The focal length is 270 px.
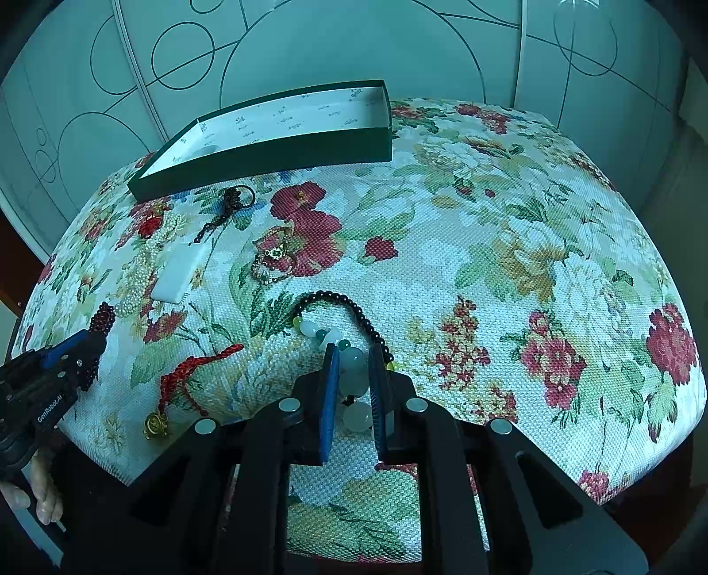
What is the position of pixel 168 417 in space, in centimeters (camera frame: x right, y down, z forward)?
(-10.8, 7.7, 11.7)

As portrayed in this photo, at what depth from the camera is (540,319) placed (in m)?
0.131

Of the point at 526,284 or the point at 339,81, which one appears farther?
the point at 339,81

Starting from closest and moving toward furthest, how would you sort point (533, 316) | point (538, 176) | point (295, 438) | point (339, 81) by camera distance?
point (295, 438) < point (533, 316) < point (538, 176) < point (339, 81)

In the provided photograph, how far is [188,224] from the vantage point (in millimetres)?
218

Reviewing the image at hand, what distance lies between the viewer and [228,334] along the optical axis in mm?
148

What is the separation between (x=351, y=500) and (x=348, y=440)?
30 mm

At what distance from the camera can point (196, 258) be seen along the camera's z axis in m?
0.182

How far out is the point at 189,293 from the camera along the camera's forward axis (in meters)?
0.169

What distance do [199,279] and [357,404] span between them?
0.141 metres

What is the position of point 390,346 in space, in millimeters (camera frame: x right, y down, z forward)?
(18, 31, 134)

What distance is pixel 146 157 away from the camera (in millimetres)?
410

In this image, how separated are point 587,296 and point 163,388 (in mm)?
272

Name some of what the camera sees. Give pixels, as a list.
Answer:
- black bead necklace (349, 309)
- gold chain bracelet (275, 256)

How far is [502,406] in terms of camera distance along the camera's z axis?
108 millimetres

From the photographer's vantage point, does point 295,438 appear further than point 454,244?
No

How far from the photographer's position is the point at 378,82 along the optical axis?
0.324 meters

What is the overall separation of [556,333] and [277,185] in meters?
0.246
